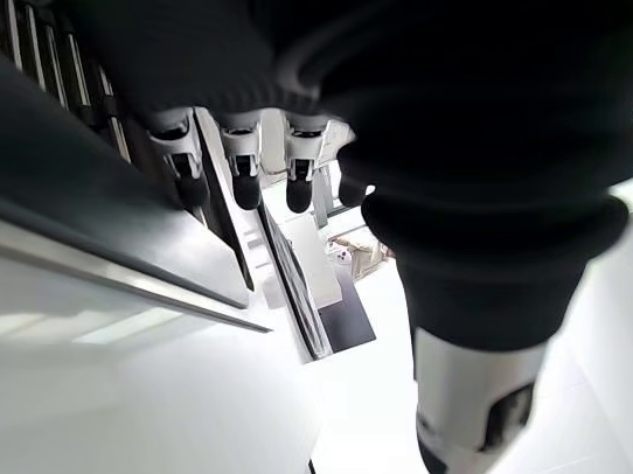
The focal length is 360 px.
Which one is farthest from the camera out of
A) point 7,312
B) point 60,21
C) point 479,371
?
point 60,21

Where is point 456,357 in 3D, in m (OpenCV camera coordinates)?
(0.028, 0.025, 0.073)

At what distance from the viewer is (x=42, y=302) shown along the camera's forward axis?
58 millimetres

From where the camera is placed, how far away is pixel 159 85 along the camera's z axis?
0.08 metres

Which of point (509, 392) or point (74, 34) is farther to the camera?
point (74, 34)

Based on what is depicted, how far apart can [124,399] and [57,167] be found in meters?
0.05

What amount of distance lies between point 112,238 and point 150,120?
0.148 ft

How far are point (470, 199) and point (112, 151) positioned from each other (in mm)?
85

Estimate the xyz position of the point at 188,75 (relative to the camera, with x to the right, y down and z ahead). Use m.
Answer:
(-0.025, -0.031, 0.074)

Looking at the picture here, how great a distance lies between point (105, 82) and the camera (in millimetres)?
252

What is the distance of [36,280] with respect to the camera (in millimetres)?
59

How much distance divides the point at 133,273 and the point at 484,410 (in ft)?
0.28

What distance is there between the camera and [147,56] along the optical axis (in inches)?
2.75

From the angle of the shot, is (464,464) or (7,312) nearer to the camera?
(7,312)

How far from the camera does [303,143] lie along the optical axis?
153mm

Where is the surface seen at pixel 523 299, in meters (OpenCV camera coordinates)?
(0.035, 0.011, 0.063)

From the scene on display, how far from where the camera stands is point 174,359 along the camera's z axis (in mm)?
95

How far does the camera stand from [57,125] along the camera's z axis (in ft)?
0.24

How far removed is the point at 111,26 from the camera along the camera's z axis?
6.4 centimetres

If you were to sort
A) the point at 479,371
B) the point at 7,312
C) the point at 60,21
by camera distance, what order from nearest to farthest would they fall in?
the point at 7,312 → the point at 479,371 → the point at 60,21

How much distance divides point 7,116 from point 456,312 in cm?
8.4

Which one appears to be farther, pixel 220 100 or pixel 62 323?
pixel 220 100
